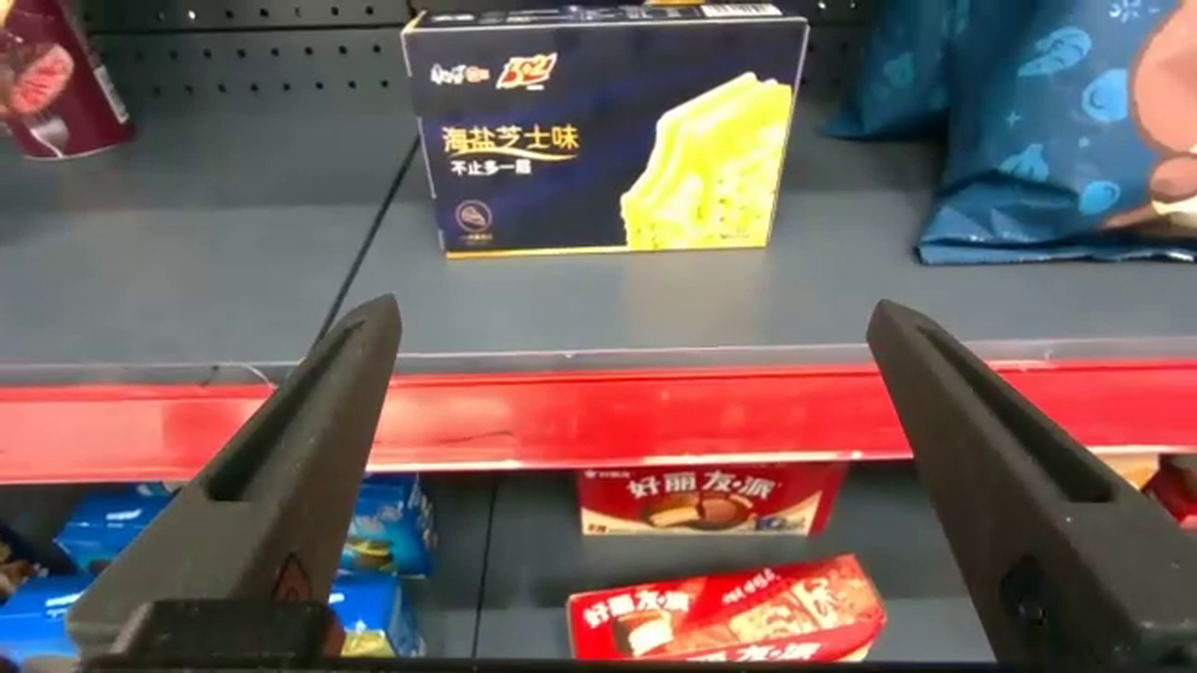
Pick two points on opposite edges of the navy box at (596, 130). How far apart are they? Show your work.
True span: about 17.8 cm
Edges: (420, 136), (790, 124)
Span in pixels = sqrt((790 - 420)^2 + (136 - 124)^2) = 370 px
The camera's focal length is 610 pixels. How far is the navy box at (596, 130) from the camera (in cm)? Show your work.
Distance from the camera = focal length * true span / span in pixels = 610 * 17.8 / 370 = 29.3 cm
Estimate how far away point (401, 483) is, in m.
0.54
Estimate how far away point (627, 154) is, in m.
0.30
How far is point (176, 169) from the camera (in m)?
0.41
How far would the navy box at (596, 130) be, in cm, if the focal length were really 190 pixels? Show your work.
Distance from the camera = focal length * true span / span in pixels = 190 * 17.8 / 370 = 9.1 cm
